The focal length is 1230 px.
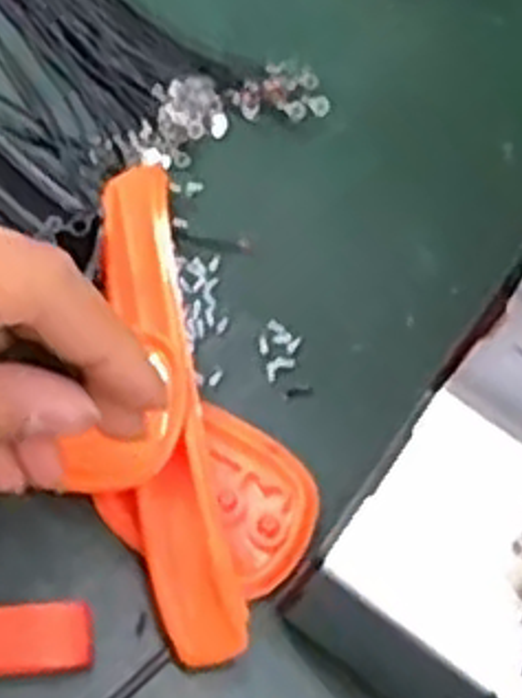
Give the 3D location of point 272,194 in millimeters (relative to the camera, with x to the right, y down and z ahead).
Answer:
(4, -52, 412)

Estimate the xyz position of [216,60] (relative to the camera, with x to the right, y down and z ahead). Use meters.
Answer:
(-0.015, -0.100, 0.419)

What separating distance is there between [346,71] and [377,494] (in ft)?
0.63

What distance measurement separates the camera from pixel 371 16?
1.463 feet

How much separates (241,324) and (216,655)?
103 mm

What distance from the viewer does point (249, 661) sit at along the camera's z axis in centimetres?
36.3

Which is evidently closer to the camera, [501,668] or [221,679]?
[501,668]

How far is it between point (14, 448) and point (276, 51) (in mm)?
199

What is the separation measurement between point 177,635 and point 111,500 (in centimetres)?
4.1

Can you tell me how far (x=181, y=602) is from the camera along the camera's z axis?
34.3cm

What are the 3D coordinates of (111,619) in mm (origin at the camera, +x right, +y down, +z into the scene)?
(-42, 75, 355)

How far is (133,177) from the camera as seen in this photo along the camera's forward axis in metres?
0.40

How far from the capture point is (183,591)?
344mm

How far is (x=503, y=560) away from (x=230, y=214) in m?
0.16

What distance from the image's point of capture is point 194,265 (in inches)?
15.55

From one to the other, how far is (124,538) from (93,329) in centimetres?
10.1

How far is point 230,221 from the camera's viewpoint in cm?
40.6

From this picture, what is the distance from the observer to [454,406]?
1.000 ft

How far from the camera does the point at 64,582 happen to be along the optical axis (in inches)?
14.05
